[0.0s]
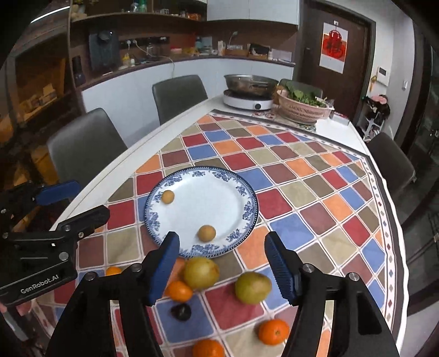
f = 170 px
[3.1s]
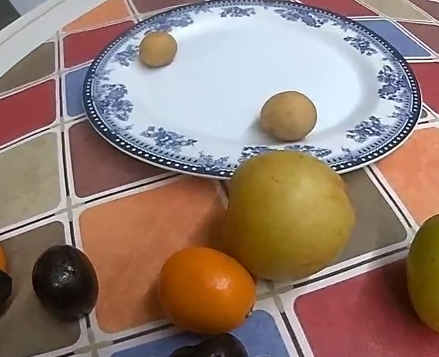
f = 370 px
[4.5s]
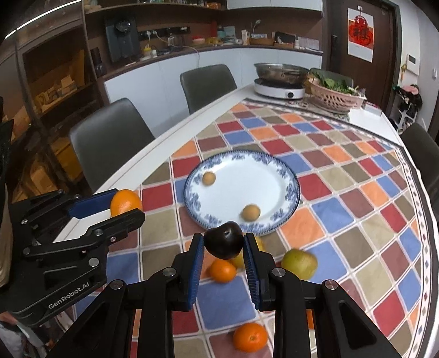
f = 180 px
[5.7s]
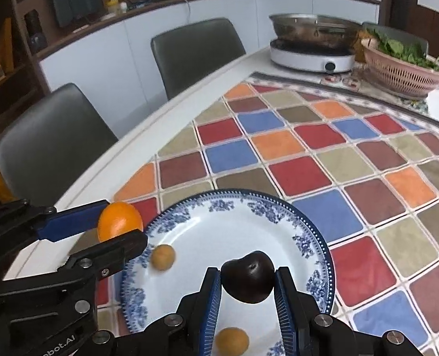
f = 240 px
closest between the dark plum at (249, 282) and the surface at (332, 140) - the dark plum at (249, 282)
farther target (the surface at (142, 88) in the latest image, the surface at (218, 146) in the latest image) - the surface at (142, 88) in the latest image
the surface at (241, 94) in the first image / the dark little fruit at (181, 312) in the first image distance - 793 millimetres
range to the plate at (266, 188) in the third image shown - 330 millimetres
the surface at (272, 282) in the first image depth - 225 millimetres
